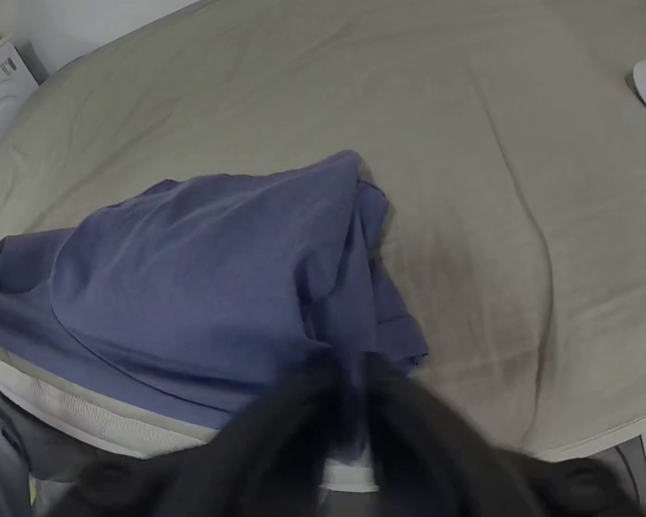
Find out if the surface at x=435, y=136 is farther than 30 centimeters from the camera no
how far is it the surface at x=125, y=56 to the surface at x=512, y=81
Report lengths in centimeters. 79.9 centimeters
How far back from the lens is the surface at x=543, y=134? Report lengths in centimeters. 18.5 centimeters
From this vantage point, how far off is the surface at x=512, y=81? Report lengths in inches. 8.6 inches
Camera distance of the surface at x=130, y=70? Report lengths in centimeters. 47.3 centimeters
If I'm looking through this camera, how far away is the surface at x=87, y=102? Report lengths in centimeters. 45.5 centimeters
